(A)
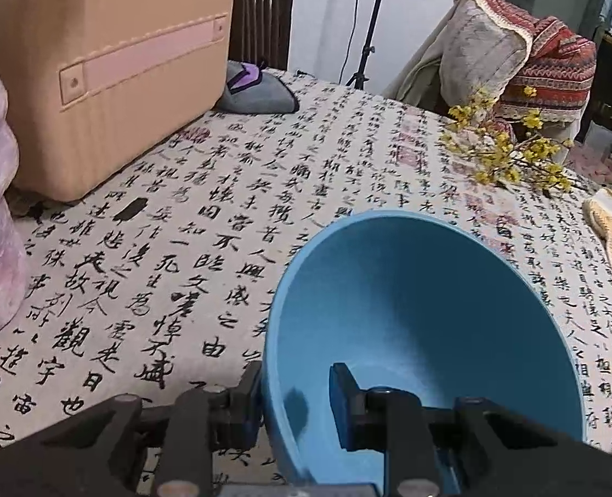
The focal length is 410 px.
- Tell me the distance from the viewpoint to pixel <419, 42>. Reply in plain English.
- Roughly 67.4 in.
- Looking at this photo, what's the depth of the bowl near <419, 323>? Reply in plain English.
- Maybe 7.8 in.
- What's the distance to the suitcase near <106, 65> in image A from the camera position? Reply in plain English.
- The camera is 11.7 in from the suitcase near <106, 65> in image A.
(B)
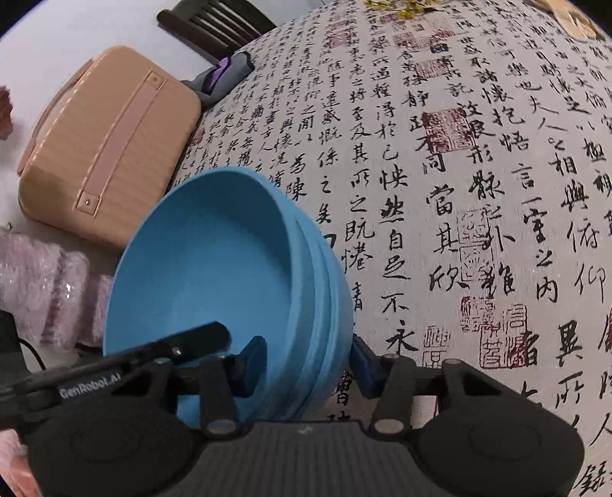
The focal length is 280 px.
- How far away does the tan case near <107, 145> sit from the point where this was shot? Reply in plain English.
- It's roughly 11.8 in from the lens.
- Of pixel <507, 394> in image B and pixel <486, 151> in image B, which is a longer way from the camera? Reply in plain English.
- Pixel <486, 151> in image B is further.
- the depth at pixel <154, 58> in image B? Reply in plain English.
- It's roughly 19.3 in from the lens.
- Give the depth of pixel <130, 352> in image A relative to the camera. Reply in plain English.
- 9.9 in.
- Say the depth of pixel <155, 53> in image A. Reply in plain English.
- Roughly 14.0 in.
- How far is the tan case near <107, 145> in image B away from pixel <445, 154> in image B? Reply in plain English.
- Around 16.4 in, point to point.
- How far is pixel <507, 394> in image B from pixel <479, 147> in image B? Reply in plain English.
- Roughly 7.2 in.
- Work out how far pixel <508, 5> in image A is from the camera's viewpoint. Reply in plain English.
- The camera is 40.0 in from pixel <508, 5> in image A.
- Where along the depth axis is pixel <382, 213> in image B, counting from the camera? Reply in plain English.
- Maybe 7.9 in.
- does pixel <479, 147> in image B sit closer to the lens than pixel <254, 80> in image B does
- yes
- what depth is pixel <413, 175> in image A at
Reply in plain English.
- Estimated at 20.0 in.
